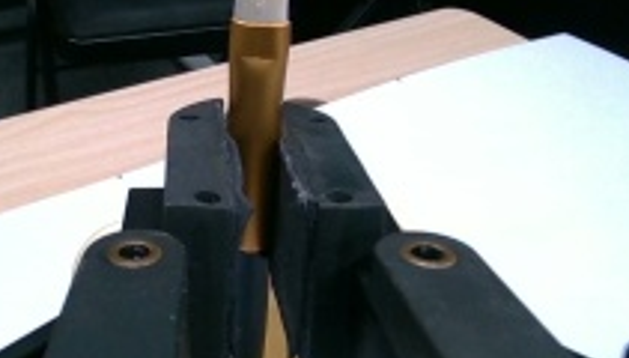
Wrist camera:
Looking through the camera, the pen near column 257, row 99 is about 102 millimetres away.
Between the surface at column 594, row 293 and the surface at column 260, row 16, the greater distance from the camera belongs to the surface at column 594, row 293.
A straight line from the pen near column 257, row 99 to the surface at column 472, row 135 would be 322 millimetres long.
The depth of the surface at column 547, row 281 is 323 millimetres.
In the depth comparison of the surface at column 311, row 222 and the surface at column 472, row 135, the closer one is the surface at column 311, row 222.
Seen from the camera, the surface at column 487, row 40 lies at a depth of 556 millimetres.
